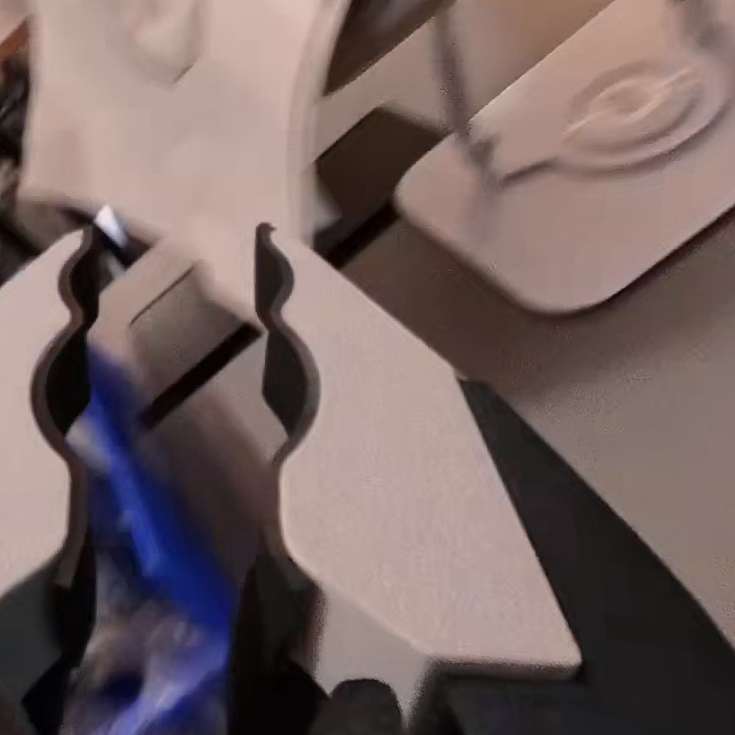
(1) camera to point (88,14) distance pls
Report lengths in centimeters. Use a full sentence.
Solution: Point (88,14) has a depth from the camera of 28.0 centimeters.
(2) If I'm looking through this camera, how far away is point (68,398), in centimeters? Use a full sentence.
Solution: In this image, the depth of point (68,398) is roughly 9.7 centimeters.
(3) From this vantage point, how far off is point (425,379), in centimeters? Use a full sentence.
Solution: The estimated depth of point (425,379) from the camera is 9.9 centimeters.
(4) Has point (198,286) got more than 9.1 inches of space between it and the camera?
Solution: yes
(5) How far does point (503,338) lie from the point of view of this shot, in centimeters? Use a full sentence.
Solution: The z-distance from the camera to point (503,338) is 38.2 centimeters.
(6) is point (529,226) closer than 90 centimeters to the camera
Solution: yes
